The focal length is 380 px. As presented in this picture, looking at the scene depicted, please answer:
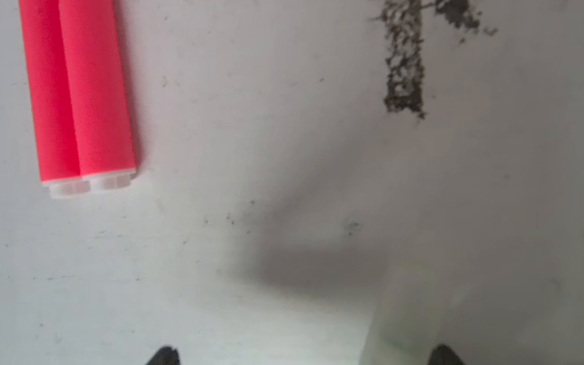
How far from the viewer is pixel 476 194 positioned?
0.310 feet

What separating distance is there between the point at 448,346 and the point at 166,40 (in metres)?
0.114

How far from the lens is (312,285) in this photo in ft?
0.369

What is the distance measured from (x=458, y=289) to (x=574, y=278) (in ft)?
0.085

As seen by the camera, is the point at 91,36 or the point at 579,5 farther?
the point at 91,36

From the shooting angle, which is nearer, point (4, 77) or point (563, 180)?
point (563, 180)

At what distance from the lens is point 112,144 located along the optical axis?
0.385 ft

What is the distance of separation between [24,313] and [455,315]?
0.493 feet

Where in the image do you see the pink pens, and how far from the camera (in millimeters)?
[68,16], 113 millimeters

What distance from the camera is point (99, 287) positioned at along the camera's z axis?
138 millimetres

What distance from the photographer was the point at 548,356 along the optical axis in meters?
0.094

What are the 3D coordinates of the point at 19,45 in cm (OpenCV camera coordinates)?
(-9.8, -4.7, 13.9)

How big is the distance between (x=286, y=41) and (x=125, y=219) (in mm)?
76

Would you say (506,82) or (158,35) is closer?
(506,82)

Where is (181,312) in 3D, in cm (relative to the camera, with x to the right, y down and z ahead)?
(-3.5, 3.8, 12.8)

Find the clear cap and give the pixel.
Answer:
[396,349]

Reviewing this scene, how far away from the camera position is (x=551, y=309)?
0.302 ft

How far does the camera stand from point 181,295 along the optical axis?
0.127m

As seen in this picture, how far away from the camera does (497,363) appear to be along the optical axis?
3.86 inches
